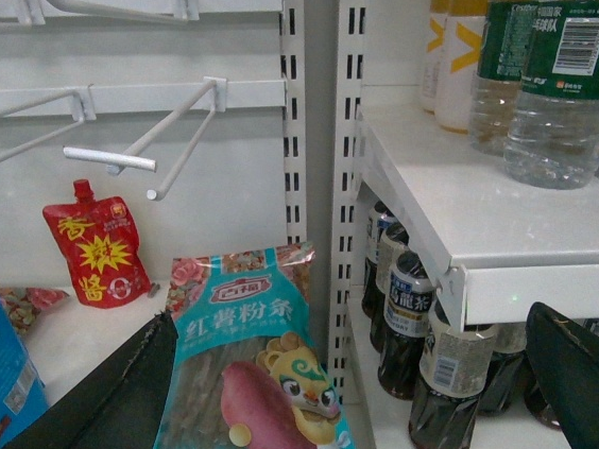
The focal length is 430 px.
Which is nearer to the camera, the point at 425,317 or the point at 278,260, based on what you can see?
the point at 425,317

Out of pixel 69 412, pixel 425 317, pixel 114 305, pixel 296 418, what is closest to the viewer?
pixel 69 412

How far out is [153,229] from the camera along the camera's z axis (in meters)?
0.590

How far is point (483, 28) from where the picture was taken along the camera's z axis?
34.3 centimetres

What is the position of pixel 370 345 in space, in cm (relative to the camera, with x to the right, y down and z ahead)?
(9.7, 16.7, 57.9)

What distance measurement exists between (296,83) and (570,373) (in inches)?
19.22

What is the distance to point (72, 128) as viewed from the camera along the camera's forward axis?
1.673ft

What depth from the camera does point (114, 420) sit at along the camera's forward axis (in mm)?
72

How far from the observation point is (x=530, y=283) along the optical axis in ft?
0.727

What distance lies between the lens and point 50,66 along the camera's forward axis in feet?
1.557

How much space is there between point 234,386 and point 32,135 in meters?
0.382

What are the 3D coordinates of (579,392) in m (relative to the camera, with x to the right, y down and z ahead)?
(0.055, 0.033, 0.081)

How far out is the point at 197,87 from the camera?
0.490m

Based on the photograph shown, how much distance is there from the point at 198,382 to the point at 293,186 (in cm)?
28.6

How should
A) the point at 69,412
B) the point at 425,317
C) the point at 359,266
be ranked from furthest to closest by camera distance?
1. the point at 359,266
2. the point at 425,317
3. the point at 69,412

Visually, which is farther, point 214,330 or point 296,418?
point 214,330

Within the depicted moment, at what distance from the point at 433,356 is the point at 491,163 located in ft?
0.560

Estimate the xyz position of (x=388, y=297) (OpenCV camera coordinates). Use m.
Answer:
(0.095, 0.079, 0.451)

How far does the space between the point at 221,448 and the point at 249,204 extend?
323 mm

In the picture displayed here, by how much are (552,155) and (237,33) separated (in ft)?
1.146

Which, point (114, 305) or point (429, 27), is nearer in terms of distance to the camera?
point (429, 27)

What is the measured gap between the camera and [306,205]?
23.95 inches

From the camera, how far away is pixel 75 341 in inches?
20.53
